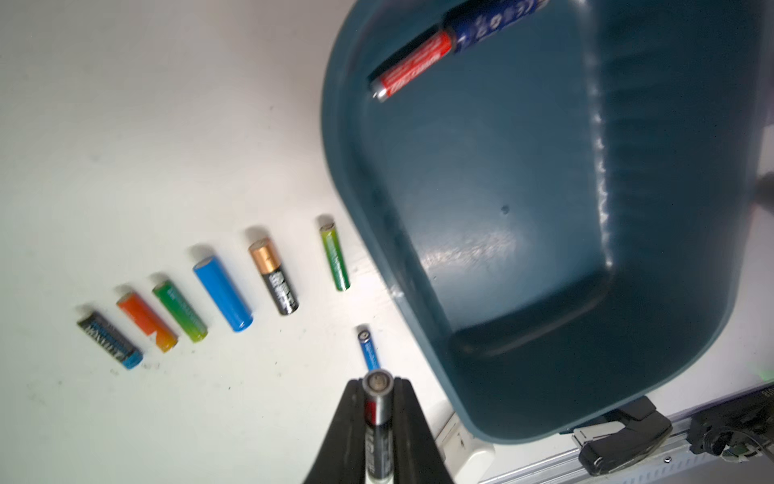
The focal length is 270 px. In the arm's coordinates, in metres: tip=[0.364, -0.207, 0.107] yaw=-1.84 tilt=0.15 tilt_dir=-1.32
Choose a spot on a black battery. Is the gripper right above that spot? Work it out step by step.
Black battery: pixel (379, 412)
Spot straight below the gripper: (384, 392)
Offset right in the image ≈ -0.003 m
Offset up in the image ≈ 0.007 m, after correcting for the viewing angle (in raw pixels, the point is below the landing spot)
Image right, in the arm's axes = (cos(yaw), sin(yaw)) = (cos(-1.84), sin(-1.84)) = (-0.266, -0.964)
Image up, in the arm's axes = (-sin(yaw), cos(yaw)) = (0.964, -0.266)
Move = offset right × image right + offset up × image up = -0.003 × (-0.266, -0.964) + 0.007 × (0.964, -0.266) = (0.008, 0.001) m
Goal = tip + move = (0.364, -0.207) + (0.008, 0.001) = (0.372, -0.206) m
Distance to move = √(0.008² + 0.001²) = 0.008 m
Lined up (within 0.02 m)? 0.008 < 0.02, so yes
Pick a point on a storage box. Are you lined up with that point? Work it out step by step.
Storage box: pixel (599, 138)
Spot straight below the gripper: (384, 392)
Offset right in the image ≈ 0.148 m
Offset up in the image ≈ 0.072 m
Image right, in the arm's axes = (cos(yaw), sin(yaw)) = (cos(-1.84), sin(-1.84)) = (-0.266, -0.964)
Image up, in the arm's axes = (-sin(yaw), cos(yaw)) = (0.964, -0.266)
Move = offset right × image right + offset up × image up = 0.148 × (-0.266, -0.964) + 0.072 × (0.964, -0.266) = (0.030, -0.162) m
Goal = tip + move = (0.364, -0.207) + (0.030, -0.162) = (0.394, -0.369) m
Distance to move = √(0.030² + (-0.162)²) = 0.165 m
Lined up (within 0.02 m)? 0.165 ≥ 0.02, so no
